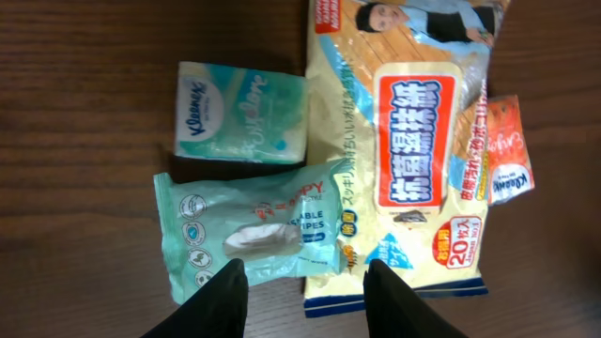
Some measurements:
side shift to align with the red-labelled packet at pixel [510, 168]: 15.1 cm right.
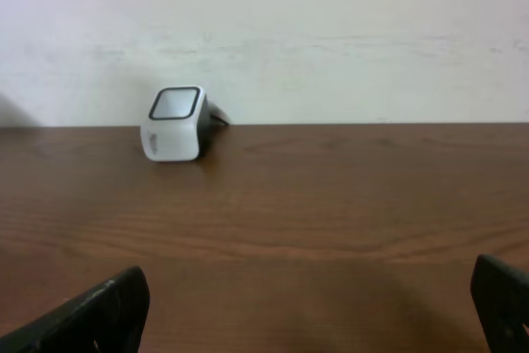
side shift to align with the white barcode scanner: 19.2 cm left.
